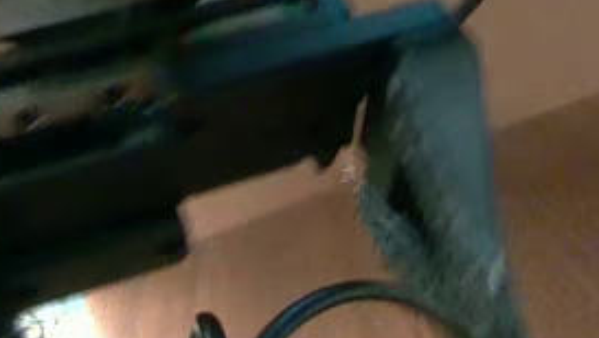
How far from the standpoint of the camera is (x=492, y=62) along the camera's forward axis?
918 millimetres

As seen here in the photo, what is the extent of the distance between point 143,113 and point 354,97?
0.051 m

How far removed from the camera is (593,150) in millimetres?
818

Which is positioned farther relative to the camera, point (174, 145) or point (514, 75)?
point (514, 75)

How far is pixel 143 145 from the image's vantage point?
16.7cm

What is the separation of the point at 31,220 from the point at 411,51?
3.88 inches

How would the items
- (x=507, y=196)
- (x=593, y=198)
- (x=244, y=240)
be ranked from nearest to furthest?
(x=593, y=198) < (x=507, y=196) < (x=244, y=240)

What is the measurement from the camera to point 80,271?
0.178 m

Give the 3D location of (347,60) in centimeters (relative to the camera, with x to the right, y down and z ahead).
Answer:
(1.1, -2.5, 16.3)

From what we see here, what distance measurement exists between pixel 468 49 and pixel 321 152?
49mm

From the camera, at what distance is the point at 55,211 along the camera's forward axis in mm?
171

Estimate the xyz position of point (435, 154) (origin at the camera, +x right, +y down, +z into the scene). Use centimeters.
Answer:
(2.8, -0.3, 15.3)

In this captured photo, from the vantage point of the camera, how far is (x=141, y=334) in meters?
0.792

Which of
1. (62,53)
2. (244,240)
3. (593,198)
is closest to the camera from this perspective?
(62,53)

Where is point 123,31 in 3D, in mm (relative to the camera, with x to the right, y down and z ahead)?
(-40, -31, 159)

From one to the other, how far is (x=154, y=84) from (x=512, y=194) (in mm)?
692

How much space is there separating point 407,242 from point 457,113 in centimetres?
3.8

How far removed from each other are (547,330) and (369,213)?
0.449 m

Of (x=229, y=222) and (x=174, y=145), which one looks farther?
(x=229, y=222)

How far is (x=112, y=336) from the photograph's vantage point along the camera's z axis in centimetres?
80.7

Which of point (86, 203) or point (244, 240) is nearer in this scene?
point (86, 203)

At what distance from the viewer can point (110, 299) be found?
2.929 ft

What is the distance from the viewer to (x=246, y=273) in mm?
834
